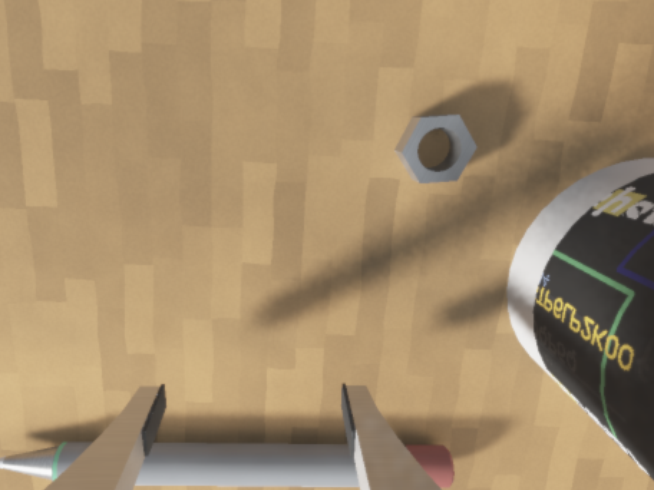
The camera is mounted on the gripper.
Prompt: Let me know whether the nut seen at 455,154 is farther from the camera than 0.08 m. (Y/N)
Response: Y

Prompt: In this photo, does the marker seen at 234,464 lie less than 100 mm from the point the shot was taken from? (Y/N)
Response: N

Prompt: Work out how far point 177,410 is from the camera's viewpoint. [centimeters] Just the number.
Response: 14.3

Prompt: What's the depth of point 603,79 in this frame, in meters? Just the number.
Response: 0.127

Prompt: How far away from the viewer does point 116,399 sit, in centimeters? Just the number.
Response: 14.0

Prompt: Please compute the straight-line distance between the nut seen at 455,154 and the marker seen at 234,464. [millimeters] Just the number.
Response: 108

